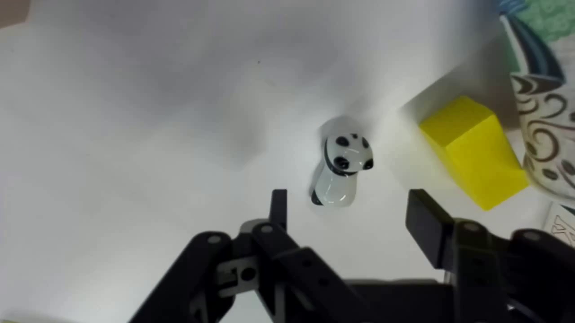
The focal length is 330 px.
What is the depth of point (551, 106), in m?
0.14
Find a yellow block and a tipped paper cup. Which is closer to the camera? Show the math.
Yellow block: pixel (480, 156), depth ~ 18.0 cm
Tipped paper cup: pixel (546, 130), depth ~ 14.9 cm
Comparison: 14.9 < 18.0
Closer to the camera: tipped paper cup
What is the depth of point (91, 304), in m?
0.24
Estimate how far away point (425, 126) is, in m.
0.19
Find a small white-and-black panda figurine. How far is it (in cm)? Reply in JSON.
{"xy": [337, 180], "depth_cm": 19.5}
